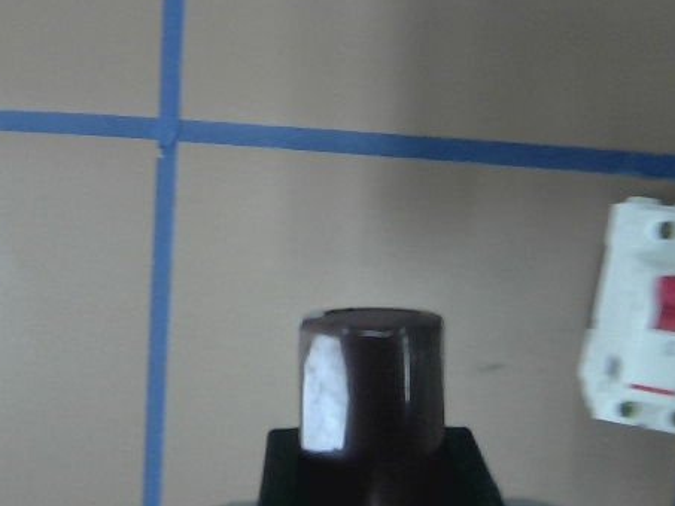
the spot at pixel x=228, y=64 distance to camera: 11.1 inches
additional distance the spot at pixel x=122, y=308 beyond the spot at pixel x=505, y=75: 1.7 inches
camera-to-spot at pixel x=528, y=12 distance: 10.2 inches
camera-to-spot at pixel x=170, y=29 distance: 11.2 inches
the spot at pixel x=414, y=221 distance to camera: 11.0 inches
line length the spot at pixel x=228, y=64 to the spot at pixel x=528, y=12: 4.7 inches
range the spot at pixel x=414, y=221 to the spot at pixel x=122, y=308: 5.3 inches
distance from camera to the spot at pixel x=273, y=310: 11.6 inches
